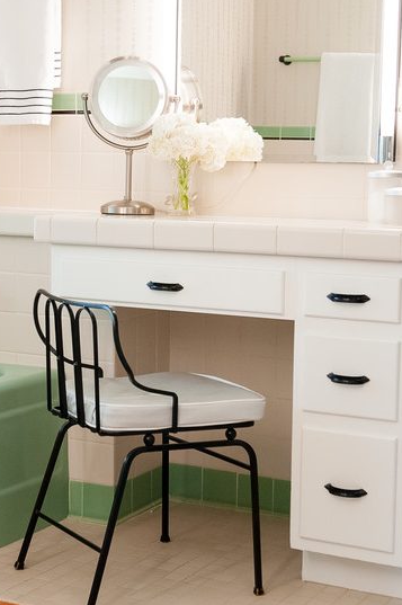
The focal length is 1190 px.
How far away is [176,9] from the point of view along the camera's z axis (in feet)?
11.5

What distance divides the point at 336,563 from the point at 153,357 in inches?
36.9

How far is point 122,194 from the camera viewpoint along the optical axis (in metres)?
3.61

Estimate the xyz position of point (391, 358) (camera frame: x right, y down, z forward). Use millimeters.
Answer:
(432, 128, 2702)

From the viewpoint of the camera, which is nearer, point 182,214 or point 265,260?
point 265,260

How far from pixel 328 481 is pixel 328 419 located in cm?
15

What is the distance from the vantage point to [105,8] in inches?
142

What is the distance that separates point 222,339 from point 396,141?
785mm

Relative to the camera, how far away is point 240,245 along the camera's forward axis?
111 inches

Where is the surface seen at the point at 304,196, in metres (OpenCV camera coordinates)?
(0.29, -0.30, 3.37)

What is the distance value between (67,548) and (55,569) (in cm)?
17

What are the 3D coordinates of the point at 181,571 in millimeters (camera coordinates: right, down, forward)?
(-48, 671, 2974)

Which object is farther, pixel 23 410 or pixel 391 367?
pixel 23 410

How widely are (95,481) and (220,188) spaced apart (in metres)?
0.92

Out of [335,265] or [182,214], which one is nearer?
[335,265]

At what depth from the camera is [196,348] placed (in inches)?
141

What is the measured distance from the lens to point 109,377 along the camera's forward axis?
310 cm

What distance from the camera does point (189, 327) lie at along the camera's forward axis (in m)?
3.58

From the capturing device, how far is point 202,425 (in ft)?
8.85

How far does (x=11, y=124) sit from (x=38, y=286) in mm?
606

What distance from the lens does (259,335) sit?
11.5ft
